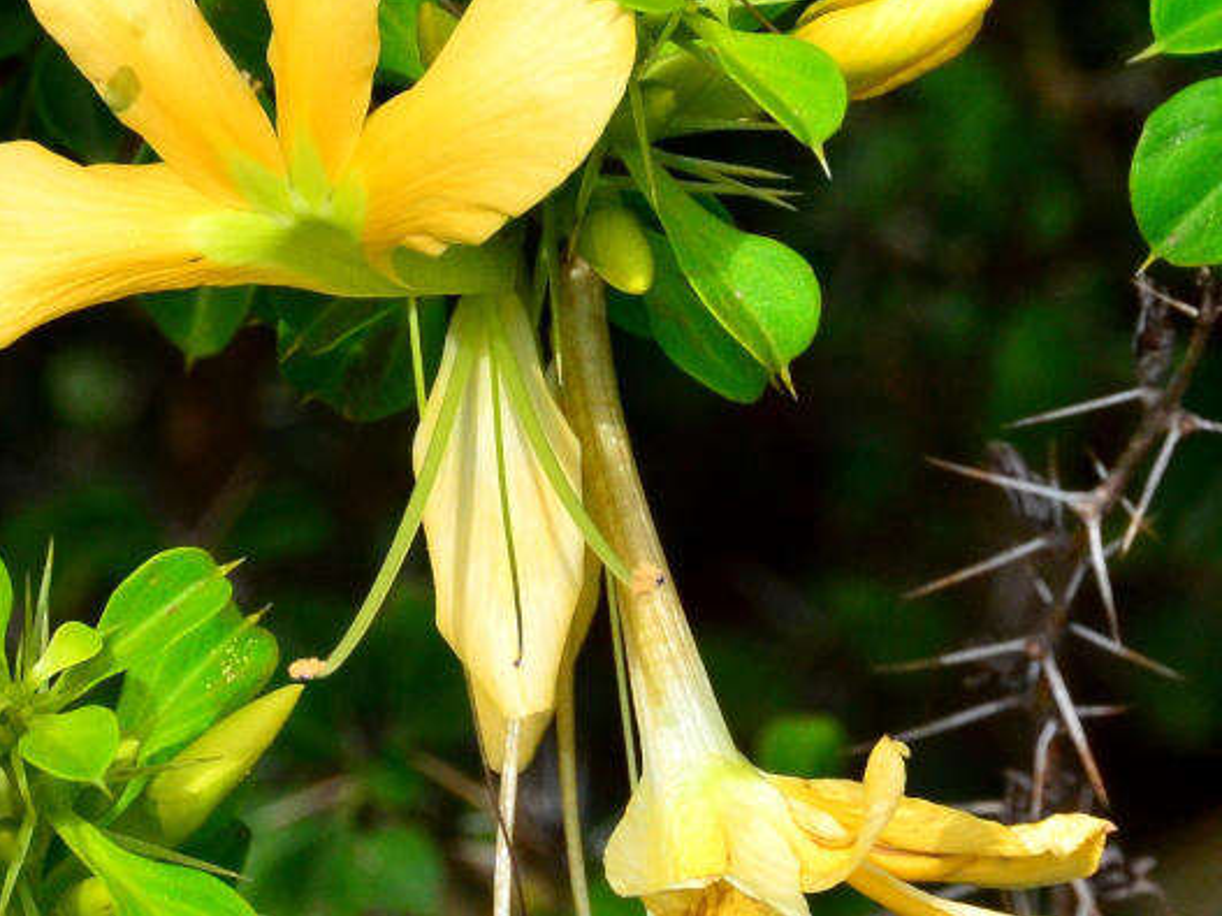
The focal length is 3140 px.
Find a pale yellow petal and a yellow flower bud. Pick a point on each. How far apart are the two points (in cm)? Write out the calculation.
Pale yellow petal: pixel (497, 534), depth ~ 21.6 cm
Yellow flower bud: pixel (896, 26), depth ~ 20.9 cm
Gap in the image plane ~ 4.3 cm
Depth gap = 21.6 - 20.9 = 0.7 cm
Straight-line distance = sqrt(gap in the image plane**2 + depth gap**2) = sqrt(4.3**2 + 0.7**2) = 4.4 cm
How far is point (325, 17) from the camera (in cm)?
20.4
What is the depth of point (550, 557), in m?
0.215
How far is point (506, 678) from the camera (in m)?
0.213
